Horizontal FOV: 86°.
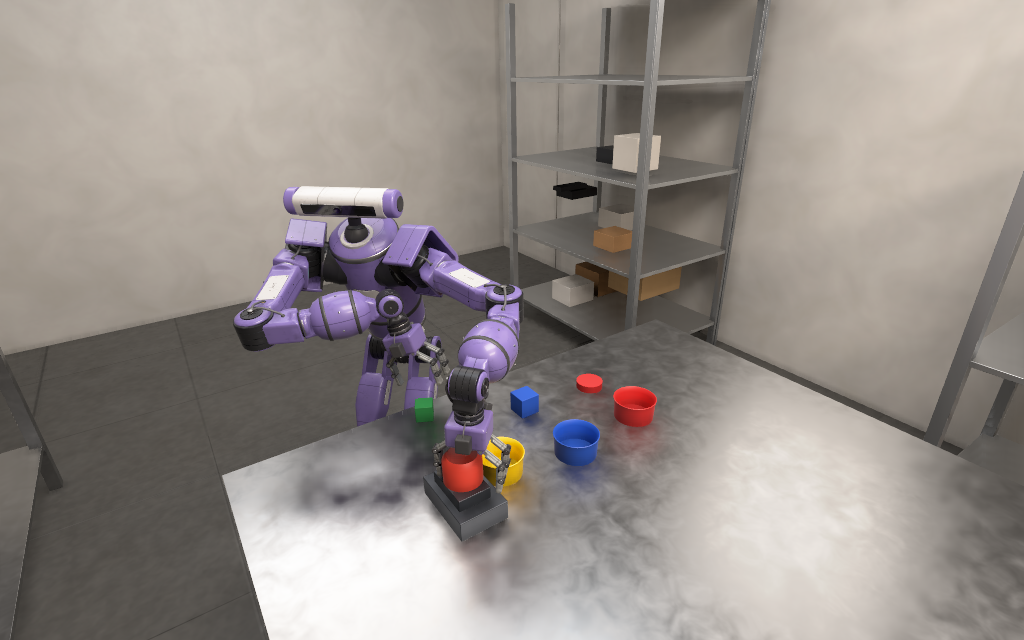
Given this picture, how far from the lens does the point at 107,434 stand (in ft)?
9.71

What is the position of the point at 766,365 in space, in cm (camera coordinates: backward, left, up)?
(-350.3, -162.4, -29.0)

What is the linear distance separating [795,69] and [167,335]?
14.584 feet

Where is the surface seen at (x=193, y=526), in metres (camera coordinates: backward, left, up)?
(-2.356, 1.367, -0.887)

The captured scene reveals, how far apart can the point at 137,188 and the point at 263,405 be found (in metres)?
2.01

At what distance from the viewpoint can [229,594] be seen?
80.72 inches

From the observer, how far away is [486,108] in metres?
5.20

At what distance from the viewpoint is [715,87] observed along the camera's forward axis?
11.008 ft

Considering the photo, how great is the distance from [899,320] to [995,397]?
0.52 metres

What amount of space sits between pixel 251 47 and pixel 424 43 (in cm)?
138.6

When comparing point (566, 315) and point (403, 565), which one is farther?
point (566, 315)

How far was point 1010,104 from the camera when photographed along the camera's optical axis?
2.27 metres

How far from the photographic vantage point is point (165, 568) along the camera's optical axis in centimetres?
216.1

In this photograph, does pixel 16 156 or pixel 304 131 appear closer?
pixel 16 156

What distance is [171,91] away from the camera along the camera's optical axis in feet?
12.52

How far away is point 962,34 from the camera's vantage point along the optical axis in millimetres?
2339

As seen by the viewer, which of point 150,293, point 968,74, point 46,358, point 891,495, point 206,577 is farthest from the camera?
point 150,293

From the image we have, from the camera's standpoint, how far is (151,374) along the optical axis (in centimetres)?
353.0

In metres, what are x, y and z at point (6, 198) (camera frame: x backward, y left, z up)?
(-3.528, 3.249, 0.781)

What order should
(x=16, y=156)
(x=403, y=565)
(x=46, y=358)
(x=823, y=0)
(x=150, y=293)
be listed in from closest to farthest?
(x=403, y=565), (x=823, y=0), (x=16, y=156), (x=46, y=358), (x=150, y=293)

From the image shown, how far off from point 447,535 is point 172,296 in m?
4.01

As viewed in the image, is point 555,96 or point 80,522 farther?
point 555,96

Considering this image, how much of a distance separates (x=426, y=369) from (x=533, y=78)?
1.91 meters
